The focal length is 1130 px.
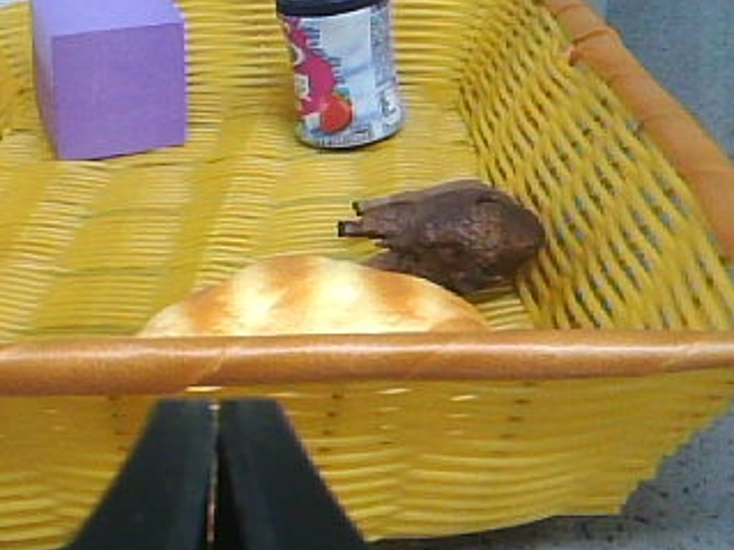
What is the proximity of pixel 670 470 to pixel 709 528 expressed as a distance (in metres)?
0.020

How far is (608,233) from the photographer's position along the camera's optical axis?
29.3cm

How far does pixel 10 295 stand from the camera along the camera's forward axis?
357 millimetres

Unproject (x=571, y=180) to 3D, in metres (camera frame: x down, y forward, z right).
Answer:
(-0.027, 0.327, 0.057)

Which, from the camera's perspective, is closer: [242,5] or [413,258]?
[413,258]

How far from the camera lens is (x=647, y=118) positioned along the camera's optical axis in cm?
29.4

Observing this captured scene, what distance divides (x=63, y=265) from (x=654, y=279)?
0.664 feet

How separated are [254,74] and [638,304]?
0.307 m

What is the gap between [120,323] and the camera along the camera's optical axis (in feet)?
1.124

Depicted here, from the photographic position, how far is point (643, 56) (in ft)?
1.875

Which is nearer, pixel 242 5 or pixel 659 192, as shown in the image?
pixel 659 192

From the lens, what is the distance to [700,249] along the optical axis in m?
0.245

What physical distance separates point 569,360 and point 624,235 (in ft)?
0.300

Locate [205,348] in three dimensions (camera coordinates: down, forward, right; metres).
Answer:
(0.013, 0.193, -0.027)

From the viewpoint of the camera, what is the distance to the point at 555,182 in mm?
339

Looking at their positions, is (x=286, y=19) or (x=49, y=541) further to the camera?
(x=286, y=19)

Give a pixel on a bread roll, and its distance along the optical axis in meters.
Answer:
(300, 298), 0.257 meters

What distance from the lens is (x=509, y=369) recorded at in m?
0.199
